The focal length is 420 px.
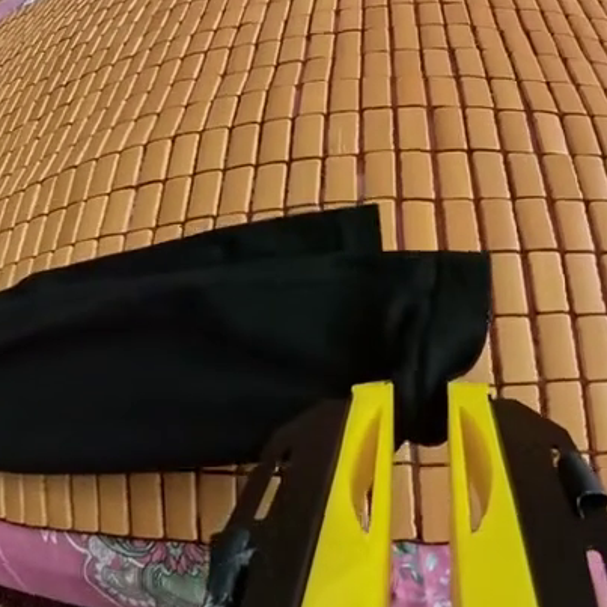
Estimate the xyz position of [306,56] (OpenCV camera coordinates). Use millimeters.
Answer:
(-9, -226, 365)

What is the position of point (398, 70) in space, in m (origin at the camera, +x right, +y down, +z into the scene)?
(0.068, -0.198, 0.329)

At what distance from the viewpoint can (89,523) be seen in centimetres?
24.8

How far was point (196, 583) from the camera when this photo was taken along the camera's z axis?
0.226 meters

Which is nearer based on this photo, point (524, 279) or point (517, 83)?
point (524, 279)

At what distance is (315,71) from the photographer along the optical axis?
34.9cm

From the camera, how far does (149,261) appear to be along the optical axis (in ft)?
0.974

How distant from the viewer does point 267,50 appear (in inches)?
15.02

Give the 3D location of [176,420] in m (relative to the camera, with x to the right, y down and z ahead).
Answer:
(-0.076, 0.065, 0.242)

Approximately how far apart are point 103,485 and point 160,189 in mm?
217

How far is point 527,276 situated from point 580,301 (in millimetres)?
37

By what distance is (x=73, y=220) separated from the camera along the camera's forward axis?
348 millimetres

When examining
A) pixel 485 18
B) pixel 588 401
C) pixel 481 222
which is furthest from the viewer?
pixel 485 18

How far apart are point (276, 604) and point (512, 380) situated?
0.198 m

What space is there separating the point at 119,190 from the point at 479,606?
0.375 meters

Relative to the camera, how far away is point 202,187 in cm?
32.1

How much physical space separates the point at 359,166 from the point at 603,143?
0.187 meters

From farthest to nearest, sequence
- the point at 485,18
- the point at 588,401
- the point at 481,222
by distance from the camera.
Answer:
the point at 485,18 → the point at 481,222 → the point at 588,401

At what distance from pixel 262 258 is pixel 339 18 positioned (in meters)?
0.283

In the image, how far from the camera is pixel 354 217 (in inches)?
10.79

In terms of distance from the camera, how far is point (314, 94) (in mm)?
333

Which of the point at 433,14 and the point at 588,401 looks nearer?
the point at 588,401
